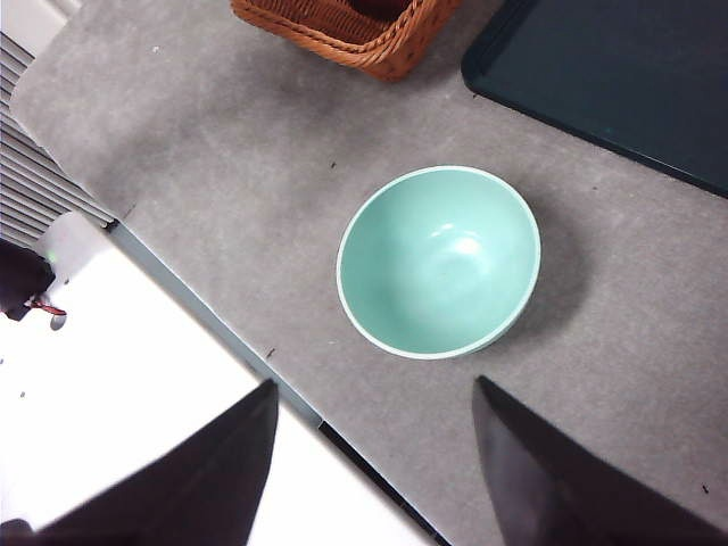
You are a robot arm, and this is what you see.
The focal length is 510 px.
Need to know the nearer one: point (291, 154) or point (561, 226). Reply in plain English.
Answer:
Comparing how far point (291, 154) and point (561, 226) are from the camera, the nearer is point (561, 226).
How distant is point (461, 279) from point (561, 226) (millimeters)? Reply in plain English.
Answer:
Between point (561, 226) and point (461, 279), the distance is 72 millimeters.
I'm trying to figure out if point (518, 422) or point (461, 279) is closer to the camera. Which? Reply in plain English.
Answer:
Of point (518, 422) and point (461, 279), nearest the camera position is point (518, 422).
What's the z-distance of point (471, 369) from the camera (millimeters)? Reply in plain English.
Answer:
The camera sees point (471, 369) at a depth of 320 millimeters.
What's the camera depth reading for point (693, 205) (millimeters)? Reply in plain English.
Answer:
The z-distance from the camera to point (693, 205) is 306 millimeters.
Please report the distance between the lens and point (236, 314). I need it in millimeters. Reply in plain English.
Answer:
Along the camera's viewing axis, point (236, 314) is 397 millimeters out.
